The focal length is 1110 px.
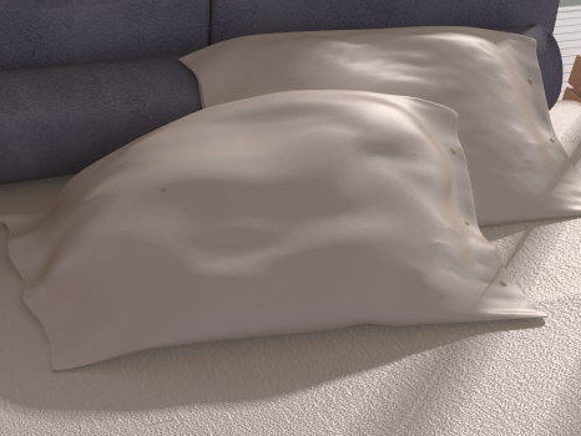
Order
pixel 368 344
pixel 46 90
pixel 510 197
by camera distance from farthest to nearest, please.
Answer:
pixel 510 197, pixel 46 90, pixel 368 344

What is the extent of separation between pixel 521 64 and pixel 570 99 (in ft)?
1.82

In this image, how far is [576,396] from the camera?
5.63ft

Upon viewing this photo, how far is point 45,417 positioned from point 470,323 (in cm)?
72

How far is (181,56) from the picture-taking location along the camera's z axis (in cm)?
208

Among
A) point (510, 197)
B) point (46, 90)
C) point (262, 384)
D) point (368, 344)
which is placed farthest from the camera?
point (510, 197)

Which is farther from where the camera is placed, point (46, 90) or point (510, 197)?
point (510, 197)

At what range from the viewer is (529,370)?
1.75 metres

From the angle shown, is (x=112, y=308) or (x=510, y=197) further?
(x=510, y=197)

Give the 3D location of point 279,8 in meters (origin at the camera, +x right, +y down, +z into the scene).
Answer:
(-0.02, -0.41, 2.20)

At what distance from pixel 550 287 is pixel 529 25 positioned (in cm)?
72

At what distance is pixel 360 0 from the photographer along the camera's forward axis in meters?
2.27

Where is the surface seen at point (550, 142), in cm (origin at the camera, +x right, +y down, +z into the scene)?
(52, -15, 225)

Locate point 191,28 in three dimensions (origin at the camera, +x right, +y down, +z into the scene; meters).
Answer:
(-0.19, -0.36, 2.14)

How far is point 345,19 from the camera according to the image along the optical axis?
228cm

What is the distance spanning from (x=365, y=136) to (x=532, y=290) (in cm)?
40

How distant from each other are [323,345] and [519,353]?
321mm

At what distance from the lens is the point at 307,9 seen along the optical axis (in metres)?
2.23

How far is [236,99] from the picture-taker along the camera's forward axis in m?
2.02

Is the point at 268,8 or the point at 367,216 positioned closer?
the point at 367,216

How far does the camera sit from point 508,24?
247cm

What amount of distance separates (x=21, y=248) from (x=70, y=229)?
0.33 ft

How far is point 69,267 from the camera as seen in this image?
1677mm
